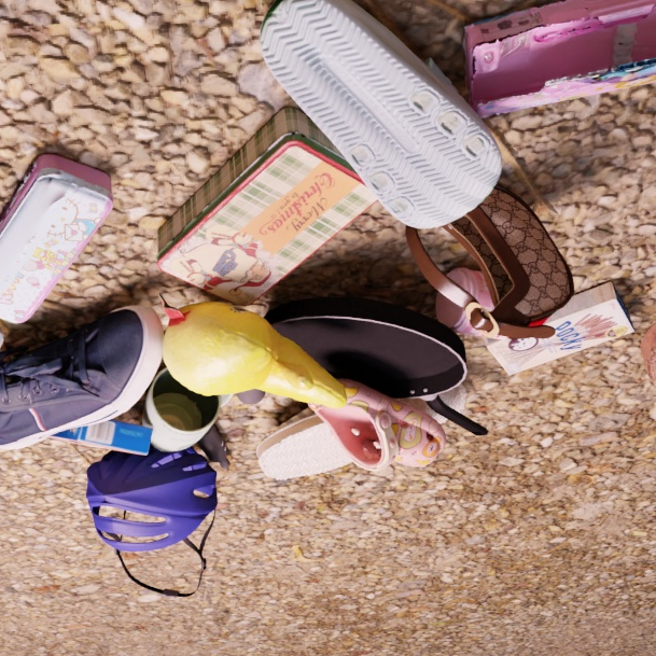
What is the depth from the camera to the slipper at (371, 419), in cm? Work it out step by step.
Edge pixels: (314, 406), (437, 455)
Actual size parallel to the image plane ≈ 15.3 cm
Size in pixels = √((437 - 314)² + (455 - 406)²) = 132 px
Focal length ≈ 990 px
Distance from the camera = focal length · actual size / size in pixels = 990 · 15.3 / 132 = 114.8 cm
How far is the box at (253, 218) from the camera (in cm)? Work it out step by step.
Edge pixels: (170, 275), (329, 139)
Actual size parallel to the image plane ≈ 18.9 cm
Size in pixels = √((329 - 170)² + (275 - 139)²) = 209 px
Distance from the camera = focal length · actual size / size in pixels = 990 · 18.9 / 209 = 89.5 cm
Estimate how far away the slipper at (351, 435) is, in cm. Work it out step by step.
Edge pixels: (257, 449), (443, 430)
Actual size parallel to the image plane ≈ 23.3 cm
Size in pixels = √((443 - 257)² + (449 - 430)²) = 187 px
Distance from the camera = focal length · actual size / size in pixels = 990 · 23.3 / 187 = 123.4 cm
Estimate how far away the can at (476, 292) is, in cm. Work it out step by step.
Edge pixels: (465, 267), (465, 336)
Actual size parallel to the image plane ≈ 7.1 cm
Size in pixels = 336 - 267 = 69 px
Distance from the camera = focal length · actual size / size in pixels = 990 · 7.1 / 69 = 101.9 cm
